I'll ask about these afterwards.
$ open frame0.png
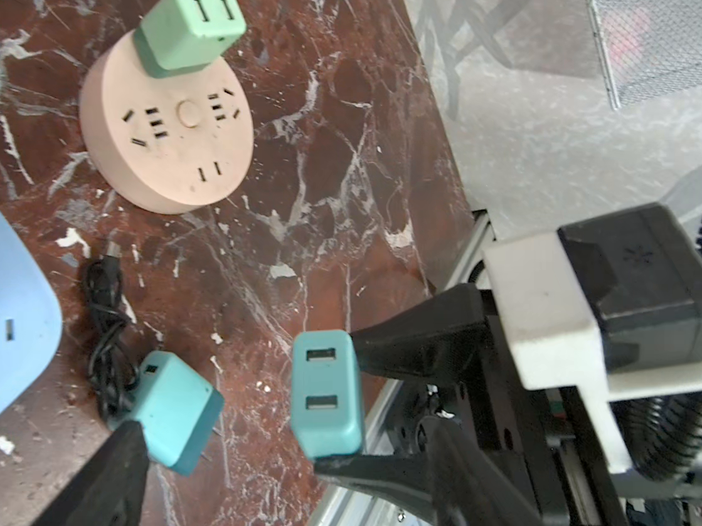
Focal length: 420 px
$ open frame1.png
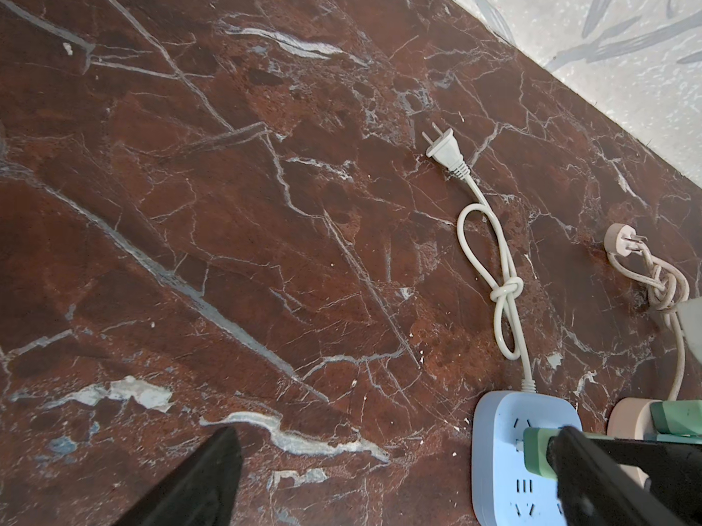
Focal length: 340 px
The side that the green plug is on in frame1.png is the right.
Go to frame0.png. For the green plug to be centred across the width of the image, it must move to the right.
